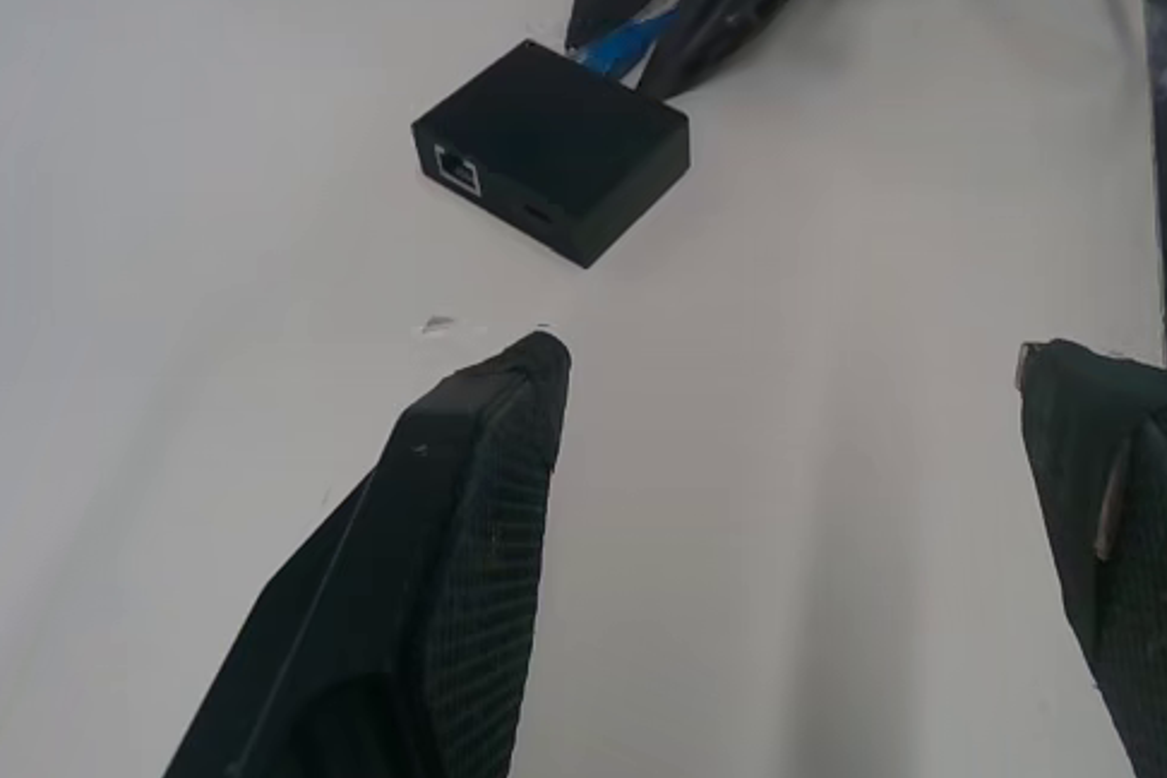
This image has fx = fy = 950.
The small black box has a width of 2.3 inches.
